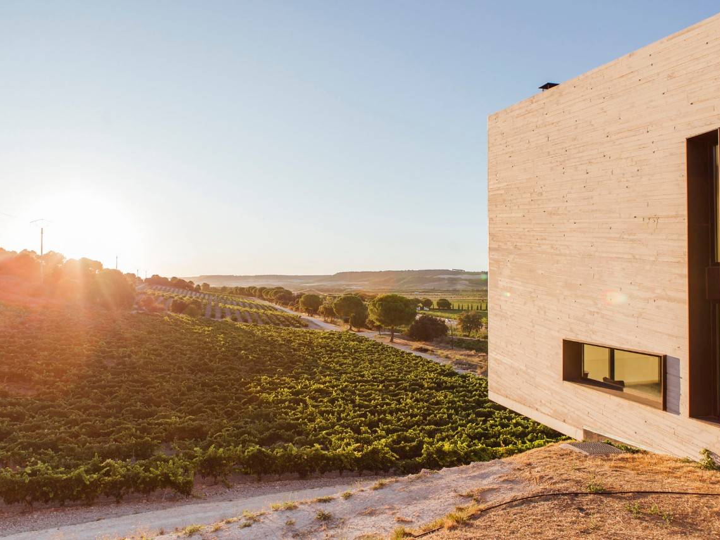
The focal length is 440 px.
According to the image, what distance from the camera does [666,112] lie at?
8.86m

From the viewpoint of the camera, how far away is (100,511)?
11255 millimetres

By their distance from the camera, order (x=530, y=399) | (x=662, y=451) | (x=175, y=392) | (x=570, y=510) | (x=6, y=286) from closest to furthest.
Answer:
(x=570, y=510) < (x=662, y=451) < (x=530, y=399) < (x=175, y=392) < (x=6, y=286)

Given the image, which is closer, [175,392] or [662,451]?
[662,451]

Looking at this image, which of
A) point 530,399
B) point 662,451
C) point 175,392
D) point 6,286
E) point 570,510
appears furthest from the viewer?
point 6,286

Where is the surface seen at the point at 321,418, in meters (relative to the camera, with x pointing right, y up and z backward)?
(-1.63, -6.21, -18.26)

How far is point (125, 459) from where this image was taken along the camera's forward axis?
1361 cm

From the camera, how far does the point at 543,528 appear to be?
704cm

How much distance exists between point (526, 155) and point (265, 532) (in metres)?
11.1

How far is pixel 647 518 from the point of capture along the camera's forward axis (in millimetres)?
6936

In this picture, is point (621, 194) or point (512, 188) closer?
point (621, 194)

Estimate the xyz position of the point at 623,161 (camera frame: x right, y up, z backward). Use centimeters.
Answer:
(561, 232, -960)

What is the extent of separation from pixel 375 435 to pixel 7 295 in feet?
143

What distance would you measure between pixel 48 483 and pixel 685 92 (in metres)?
17.1

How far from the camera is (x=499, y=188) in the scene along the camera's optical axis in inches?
516

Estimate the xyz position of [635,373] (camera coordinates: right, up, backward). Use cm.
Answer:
(601, -226, -984)

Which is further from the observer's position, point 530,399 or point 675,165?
point 530,399

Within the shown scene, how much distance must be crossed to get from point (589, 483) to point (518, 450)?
22.1 feet

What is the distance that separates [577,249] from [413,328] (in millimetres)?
38008

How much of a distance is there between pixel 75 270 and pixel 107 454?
5181 centimetres

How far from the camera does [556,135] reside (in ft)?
36.8

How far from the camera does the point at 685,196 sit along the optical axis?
27.9ft

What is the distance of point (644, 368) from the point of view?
31.4ft
